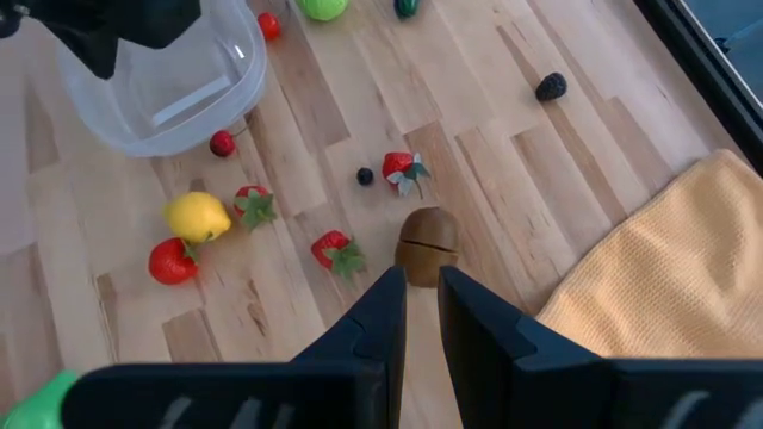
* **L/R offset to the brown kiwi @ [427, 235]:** 0.020m right
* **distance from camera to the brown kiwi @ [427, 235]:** 0.299m
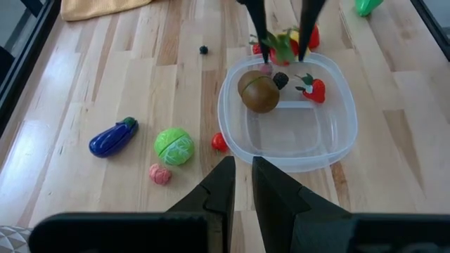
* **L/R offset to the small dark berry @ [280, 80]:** 0.071m right
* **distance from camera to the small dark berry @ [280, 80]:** 0.346m
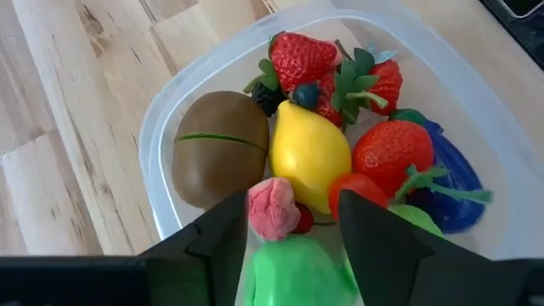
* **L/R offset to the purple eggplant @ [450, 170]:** 0.076m right
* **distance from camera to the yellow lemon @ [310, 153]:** 0.130m
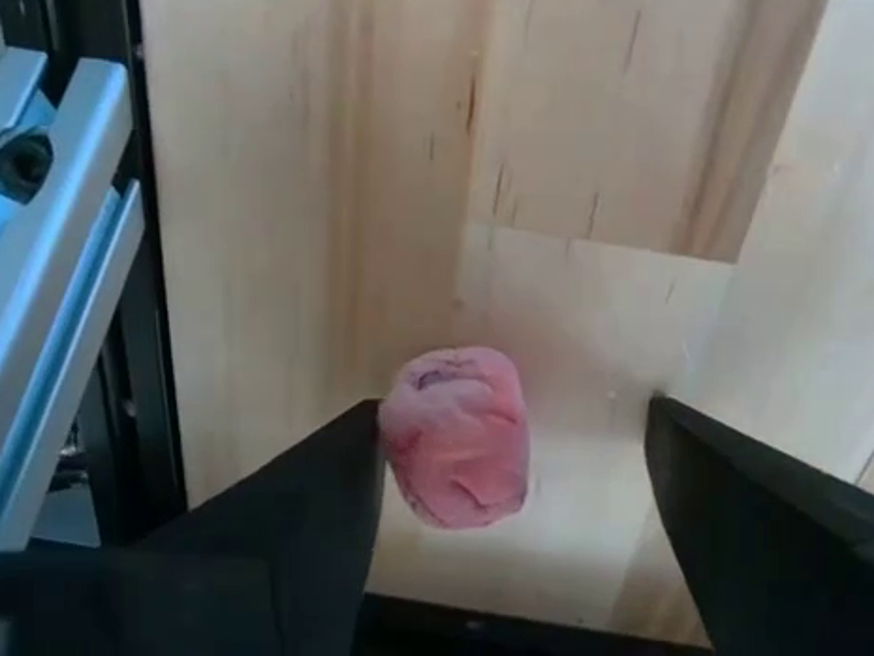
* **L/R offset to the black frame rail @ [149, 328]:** 0.067m left
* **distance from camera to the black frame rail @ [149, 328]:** 0.109m
